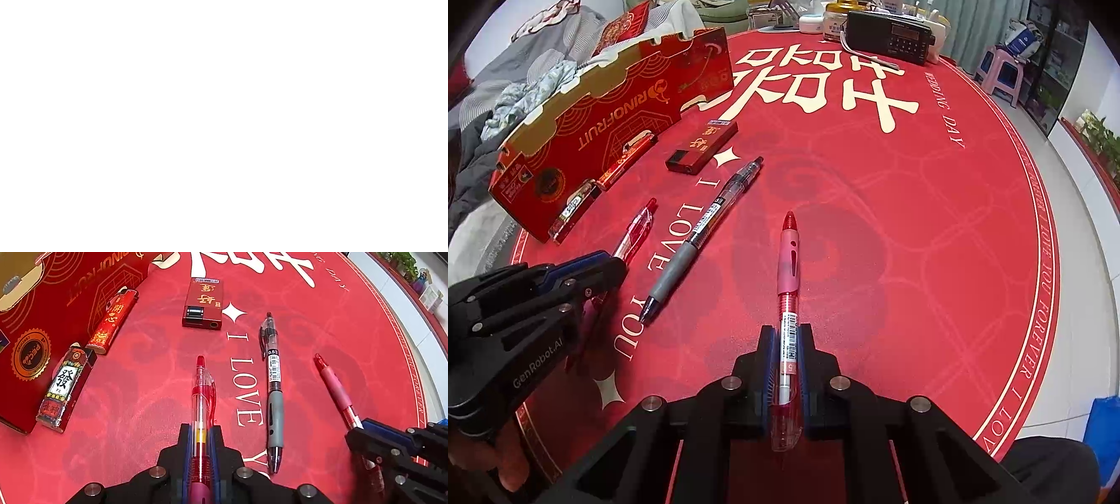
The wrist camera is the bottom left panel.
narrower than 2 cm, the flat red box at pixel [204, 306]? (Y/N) N
